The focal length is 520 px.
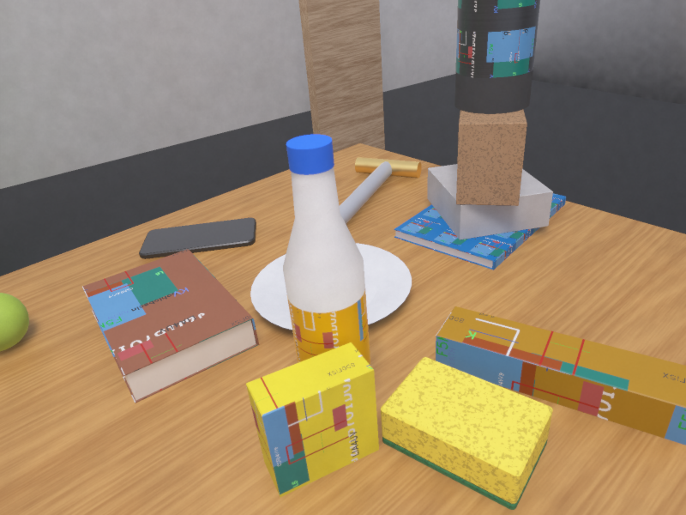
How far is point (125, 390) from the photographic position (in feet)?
1.588

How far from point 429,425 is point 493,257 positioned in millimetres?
290

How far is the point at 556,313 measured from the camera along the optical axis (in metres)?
0.531

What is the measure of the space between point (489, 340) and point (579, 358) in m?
0.072

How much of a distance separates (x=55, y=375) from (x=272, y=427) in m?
0.291

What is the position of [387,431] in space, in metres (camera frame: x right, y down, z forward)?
(0.034, 0.133, 0.399)

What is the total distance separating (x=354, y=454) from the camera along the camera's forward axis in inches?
15.48

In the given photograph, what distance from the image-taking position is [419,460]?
0.391 meters

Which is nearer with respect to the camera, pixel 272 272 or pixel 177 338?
pixel 177 338

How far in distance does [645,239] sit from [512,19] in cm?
31.5

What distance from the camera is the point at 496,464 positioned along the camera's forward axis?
34.3 centimetres

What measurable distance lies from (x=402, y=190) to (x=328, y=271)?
495 mm

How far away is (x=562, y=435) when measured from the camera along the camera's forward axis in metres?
0.403

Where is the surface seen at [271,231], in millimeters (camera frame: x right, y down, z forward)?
(-102, -37, 740)

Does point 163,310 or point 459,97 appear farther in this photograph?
point 459,97

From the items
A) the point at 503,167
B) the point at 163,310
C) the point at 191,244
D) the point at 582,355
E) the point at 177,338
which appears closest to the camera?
the point at 582,355

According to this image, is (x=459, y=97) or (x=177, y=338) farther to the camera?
(x=459, y=97)

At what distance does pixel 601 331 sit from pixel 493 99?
0.277 m

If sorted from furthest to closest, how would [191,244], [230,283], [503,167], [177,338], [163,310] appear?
[191,244], [230,283], [503,167], [163,310], [177,338]

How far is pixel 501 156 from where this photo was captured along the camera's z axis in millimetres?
586

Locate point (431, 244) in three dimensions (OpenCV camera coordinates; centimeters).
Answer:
(11.3, -1.7, 65.9)

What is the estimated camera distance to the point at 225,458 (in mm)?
409

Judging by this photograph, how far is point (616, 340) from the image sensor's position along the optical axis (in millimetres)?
491
